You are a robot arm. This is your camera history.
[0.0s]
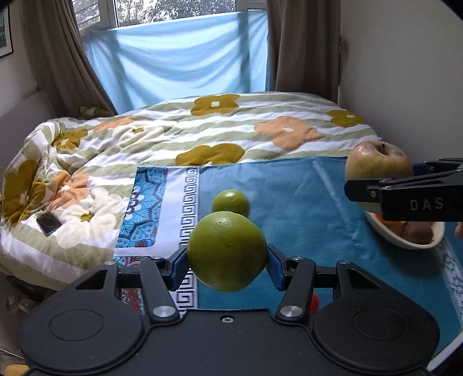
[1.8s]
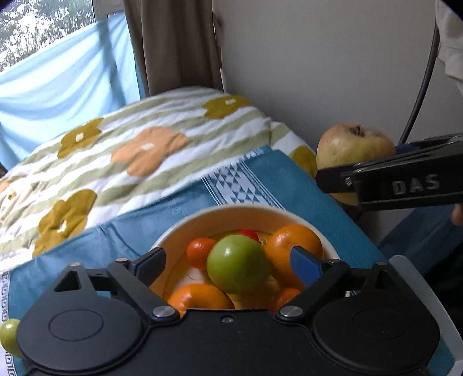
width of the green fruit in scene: 2.2 inches
